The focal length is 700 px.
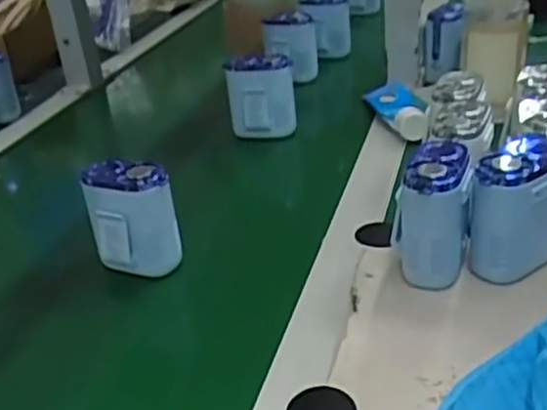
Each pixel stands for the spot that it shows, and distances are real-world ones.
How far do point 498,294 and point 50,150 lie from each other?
727mm

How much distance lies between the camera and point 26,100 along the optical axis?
0.994 meters

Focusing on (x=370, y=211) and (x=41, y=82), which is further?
(x=41, y=82)

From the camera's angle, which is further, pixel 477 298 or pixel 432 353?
pixel 477 298

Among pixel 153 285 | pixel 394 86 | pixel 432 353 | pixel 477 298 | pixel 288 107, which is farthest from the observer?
pixel 394 86

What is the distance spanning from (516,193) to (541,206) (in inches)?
1.07

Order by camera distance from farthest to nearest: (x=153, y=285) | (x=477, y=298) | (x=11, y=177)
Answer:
1. (x=11, y=177)
2. (x=153, y=285)
3. (x=477, y=298)

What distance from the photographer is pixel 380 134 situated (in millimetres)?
731

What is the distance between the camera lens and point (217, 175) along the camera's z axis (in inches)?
43.55

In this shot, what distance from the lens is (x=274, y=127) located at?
0.750 meters

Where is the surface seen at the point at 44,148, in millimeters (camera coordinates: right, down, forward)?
(-329, -81, 998)

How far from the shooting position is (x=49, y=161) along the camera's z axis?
1.017 metres

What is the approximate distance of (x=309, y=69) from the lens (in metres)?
0.960

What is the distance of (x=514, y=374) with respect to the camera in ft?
0.940

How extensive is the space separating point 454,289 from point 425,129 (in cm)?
23.8

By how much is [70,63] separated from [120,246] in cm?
57.4

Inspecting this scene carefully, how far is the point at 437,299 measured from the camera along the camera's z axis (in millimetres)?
472

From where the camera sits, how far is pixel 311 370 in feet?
1.349

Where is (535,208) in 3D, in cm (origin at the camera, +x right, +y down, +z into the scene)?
(17.0, 0.2, 46.1)

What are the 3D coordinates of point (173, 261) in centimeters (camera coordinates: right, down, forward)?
(-7.6, 4.3, 53.3)

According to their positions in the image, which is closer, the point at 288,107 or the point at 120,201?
the point at 120,201

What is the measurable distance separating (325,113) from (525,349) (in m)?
0.617

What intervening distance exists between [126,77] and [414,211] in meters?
0.935
